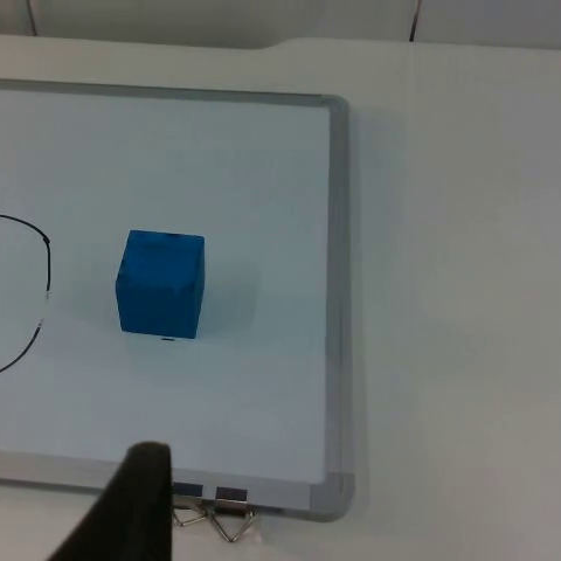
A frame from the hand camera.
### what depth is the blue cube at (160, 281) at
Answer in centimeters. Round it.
It's 44 centimeters away.

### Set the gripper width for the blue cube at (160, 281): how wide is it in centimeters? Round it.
I'd estimate 6 centimeters.

